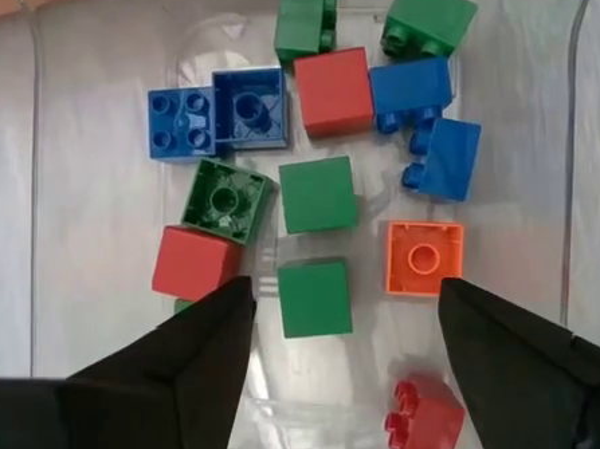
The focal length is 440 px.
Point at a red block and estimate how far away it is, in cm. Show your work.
Pixel: (334, 87)
Endpoints: (328, 54), (342, 133)
Apparent size = √((342 − 328)² + (133 − 54)²) = 80 px
True size ≈ 3.5 cm
Depth = focal length × true size / apparent size = 440 × 3.5 / 80 = 19.2 cm
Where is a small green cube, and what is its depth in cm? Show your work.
Pixel: (316, 185)
Endpoints: (282, 201), (352, 191)
Apparent size = √((352 − 282)² + (201 − 191)²) = 71 px
True size ≈ 3.1 cm
Depth = focal length × true size / apparent size = 440 × 3.1 / 71 = 19.2 cm
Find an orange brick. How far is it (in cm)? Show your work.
Pixel: (423, 243)
Endpoints: (387, 257), (463, 260)
Apparent size = √((463 − 387)² + (260 − 257)²) = 76 px
True size ≈ 3.2 cm
Depth = focal length × true size / apparent size = 440 × 3.2 / 76 = 18.5 cm
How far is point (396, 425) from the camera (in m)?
0.200
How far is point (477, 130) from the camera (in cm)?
18.2
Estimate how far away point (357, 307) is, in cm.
21.7
